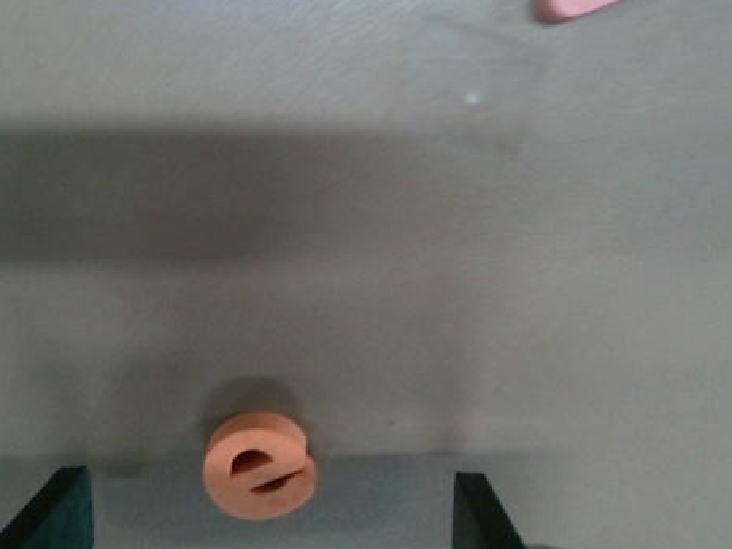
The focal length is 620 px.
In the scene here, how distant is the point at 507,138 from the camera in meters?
0.135

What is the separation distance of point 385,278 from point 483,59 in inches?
2.02

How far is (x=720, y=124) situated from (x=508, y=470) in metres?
0.095

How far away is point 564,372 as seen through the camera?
0.504ft

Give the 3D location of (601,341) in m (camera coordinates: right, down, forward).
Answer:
(0.056, 0.016, 0.152)

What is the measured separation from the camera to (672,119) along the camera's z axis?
138 mm

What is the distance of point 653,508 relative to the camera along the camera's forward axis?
0.169 meters

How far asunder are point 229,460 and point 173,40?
0.093 meters

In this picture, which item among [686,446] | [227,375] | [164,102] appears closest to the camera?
[164,102]

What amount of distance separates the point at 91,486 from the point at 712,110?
16.9 cm

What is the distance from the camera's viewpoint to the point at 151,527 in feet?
0.505

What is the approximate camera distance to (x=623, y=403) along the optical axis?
0.519 ft

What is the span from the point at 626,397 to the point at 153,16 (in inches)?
5.53

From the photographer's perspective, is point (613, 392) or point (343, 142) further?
point (613, 392)

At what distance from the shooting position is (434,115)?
13.1 centimetres

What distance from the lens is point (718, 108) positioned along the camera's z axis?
139 millimetres

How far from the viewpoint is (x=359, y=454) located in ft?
0.506

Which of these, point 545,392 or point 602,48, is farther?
point 545,392

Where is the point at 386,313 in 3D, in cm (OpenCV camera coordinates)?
(0.4, 0.9, 14.3)

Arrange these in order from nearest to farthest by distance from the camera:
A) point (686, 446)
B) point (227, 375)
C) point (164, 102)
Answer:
point (164, 102) → point (227, 375) → point (686, 446)

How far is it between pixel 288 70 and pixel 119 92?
3.5 cm

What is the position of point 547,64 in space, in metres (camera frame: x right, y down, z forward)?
(0.038, -0.044, 0.131)

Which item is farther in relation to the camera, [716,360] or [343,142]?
[716,360]
